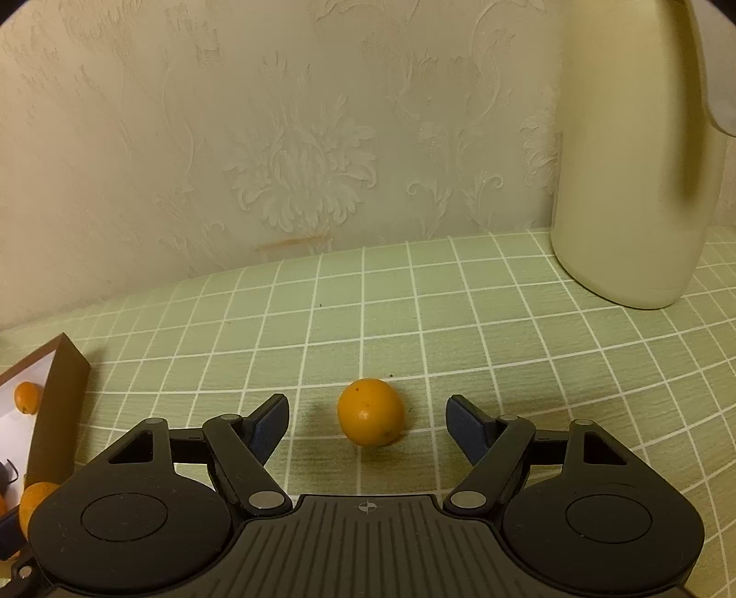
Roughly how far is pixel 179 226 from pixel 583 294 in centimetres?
36.5

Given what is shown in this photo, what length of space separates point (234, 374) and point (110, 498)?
0.175 m

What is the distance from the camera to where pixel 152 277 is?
13.58 inches

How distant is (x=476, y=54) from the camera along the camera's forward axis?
198 millimetres

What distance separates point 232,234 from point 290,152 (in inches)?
4.04

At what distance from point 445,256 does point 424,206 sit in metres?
0.058

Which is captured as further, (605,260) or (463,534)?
(605,260)

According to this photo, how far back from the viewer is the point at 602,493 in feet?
0.165

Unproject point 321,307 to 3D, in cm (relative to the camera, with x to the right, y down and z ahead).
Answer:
(-3.3, -0.7, 24.9)

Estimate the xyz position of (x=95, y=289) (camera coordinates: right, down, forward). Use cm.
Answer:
(-36.4, -3.7, 35.4)

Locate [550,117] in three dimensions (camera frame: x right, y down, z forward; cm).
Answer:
(15.6, -17.0, 22.6)

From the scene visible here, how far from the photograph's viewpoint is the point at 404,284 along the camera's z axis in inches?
9.93

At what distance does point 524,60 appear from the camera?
195mm

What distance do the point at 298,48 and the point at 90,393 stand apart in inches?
13.13

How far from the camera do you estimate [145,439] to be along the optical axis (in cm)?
7.4

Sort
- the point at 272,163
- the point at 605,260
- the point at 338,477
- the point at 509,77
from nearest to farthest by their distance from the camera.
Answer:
the point at 338,477, the point at 605,260, the point at 509,77, the point at 272,163

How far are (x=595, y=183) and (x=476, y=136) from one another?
0.379 ft

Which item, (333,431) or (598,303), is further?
(598,303)

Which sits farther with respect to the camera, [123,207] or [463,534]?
[123,207]

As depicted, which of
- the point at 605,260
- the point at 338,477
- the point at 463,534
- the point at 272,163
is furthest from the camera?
the point at 272,163

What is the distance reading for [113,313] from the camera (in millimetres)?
307

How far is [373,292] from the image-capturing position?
0.251 m

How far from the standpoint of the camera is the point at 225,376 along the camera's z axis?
0.709ft
